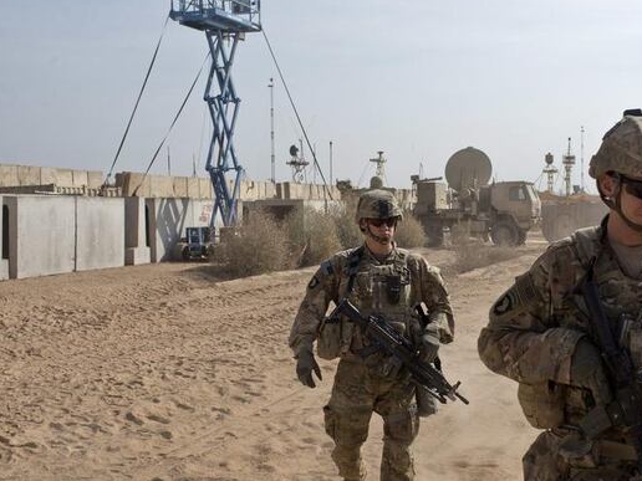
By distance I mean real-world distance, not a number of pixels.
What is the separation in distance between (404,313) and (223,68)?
65.5 ft

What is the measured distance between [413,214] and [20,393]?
2006 centimetres

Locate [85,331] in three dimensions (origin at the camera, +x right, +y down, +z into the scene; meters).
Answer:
(-3.09, 1.20, 11.02)

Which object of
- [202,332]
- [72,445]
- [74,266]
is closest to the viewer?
[72,445]

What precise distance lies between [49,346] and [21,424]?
3615mm

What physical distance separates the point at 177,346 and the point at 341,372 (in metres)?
5.83

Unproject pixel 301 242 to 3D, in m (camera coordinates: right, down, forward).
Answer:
(-0.46, 0.06, 20.07)

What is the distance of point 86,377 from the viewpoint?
8135 millimetres

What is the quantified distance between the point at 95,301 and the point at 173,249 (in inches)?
283

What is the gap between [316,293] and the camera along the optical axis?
4.40m

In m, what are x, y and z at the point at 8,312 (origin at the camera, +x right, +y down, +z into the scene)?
(-4.42, 1.03, 11.97)

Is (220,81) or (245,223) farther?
(220,81)

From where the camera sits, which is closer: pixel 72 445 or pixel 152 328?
pixel 72 445

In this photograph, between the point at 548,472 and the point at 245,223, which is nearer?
the point at 548,472

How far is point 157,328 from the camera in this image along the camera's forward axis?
1122 cm

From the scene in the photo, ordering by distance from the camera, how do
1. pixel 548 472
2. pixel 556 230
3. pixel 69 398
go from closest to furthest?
pixel 548 472 < pixel 69 398 < pixel 556 230

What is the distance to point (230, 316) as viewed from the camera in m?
12.3

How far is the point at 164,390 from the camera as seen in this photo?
24.8 ft

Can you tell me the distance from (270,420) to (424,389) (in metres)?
2.60

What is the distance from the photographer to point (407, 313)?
4.35 meters

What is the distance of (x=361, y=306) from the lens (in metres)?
4.33

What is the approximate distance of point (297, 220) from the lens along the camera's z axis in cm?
2041

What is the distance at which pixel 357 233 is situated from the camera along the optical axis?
849 inches
